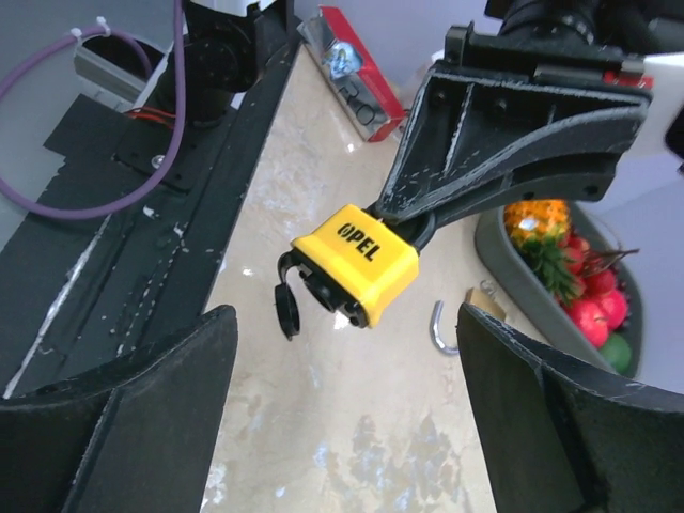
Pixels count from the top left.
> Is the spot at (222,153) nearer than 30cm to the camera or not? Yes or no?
No
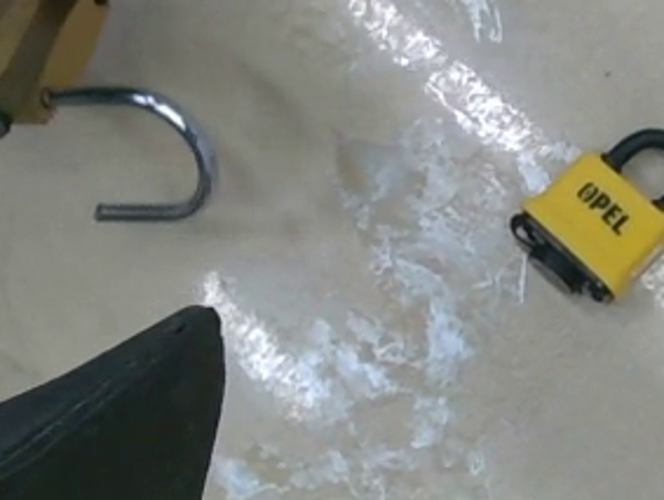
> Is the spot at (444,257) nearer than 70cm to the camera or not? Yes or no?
Yes
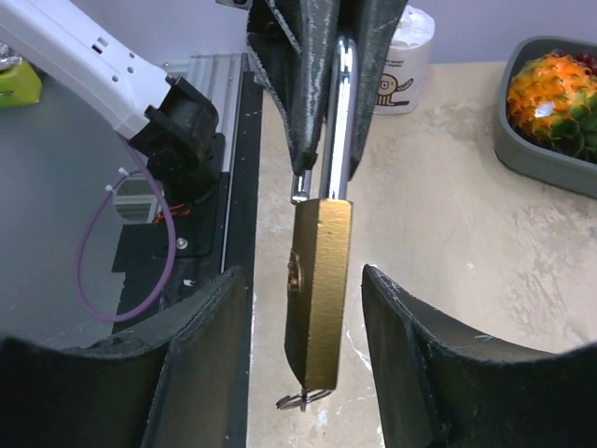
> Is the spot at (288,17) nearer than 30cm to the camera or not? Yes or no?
Yes
